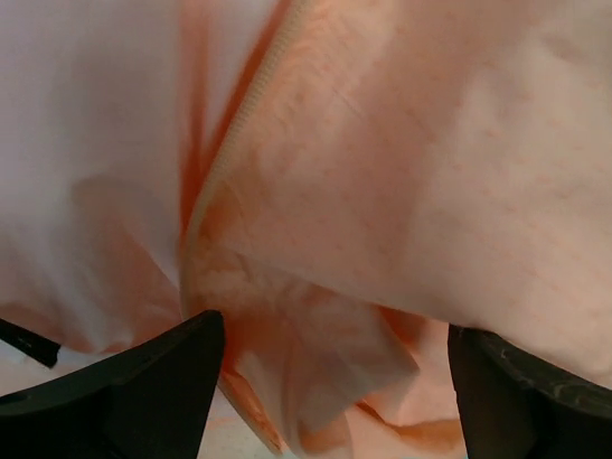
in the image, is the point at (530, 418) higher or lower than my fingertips lower
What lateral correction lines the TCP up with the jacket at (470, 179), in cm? right 4.1 cm
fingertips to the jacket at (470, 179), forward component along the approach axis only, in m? 0.024 m
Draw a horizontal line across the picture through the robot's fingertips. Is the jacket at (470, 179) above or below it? above
